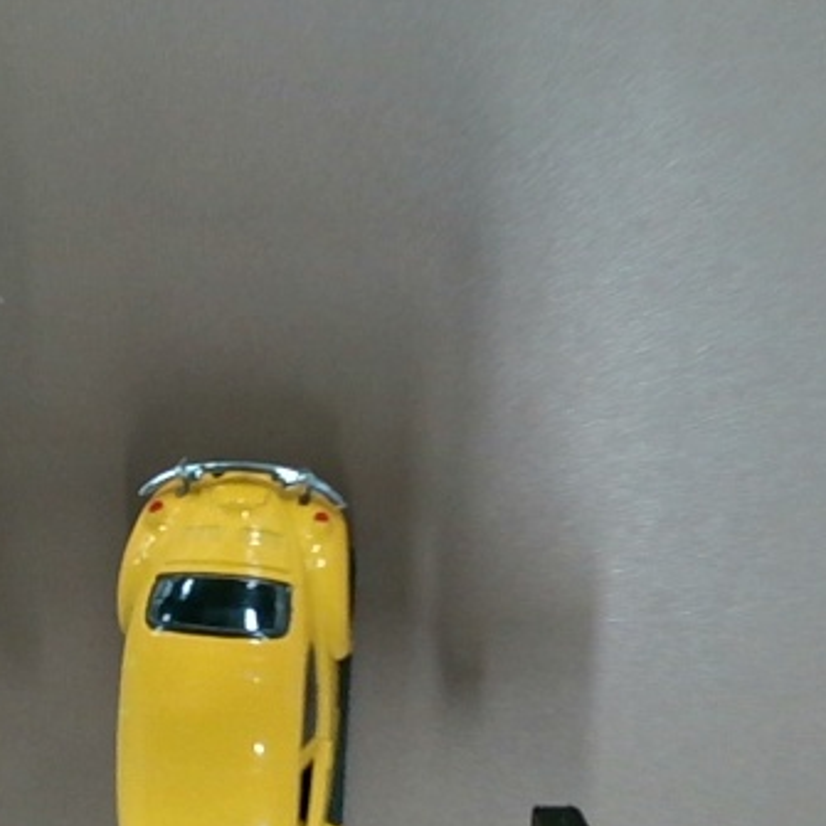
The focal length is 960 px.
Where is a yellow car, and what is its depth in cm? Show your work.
Position in the image: (235, 583)
Opposite edges: (118, 723), (342, 728)
Size in pixels = √((342 - 118)² + (728 - 723)²) = 224 px
Actual size ≈ 4.4 cm
Depth = focal length × actual size / size in pixels = 960 × 4.4 / 224 = 18.9 cm
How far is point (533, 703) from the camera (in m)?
0.199
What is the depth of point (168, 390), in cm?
19.8
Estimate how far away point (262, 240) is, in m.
0.191
